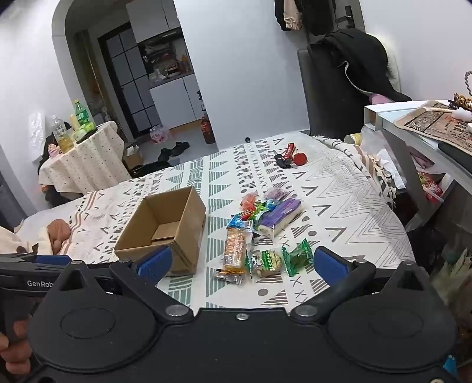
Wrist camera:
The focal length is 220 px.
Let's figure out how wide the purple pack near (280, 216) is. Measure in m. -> Maybe 0.045 m.
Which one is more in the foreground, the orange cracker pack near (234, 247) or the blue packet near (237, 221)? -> the orange cracker pack
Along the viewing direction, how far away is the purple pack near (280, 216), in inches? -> Around 17.8 in.
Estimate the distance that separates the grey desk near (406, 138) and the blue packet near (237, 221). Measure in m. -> ~0.366 m
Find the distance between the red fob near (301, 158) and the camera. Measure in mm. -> 635 mm.
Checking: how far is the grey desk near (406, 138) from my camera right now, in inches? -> Close to 10.2 in.
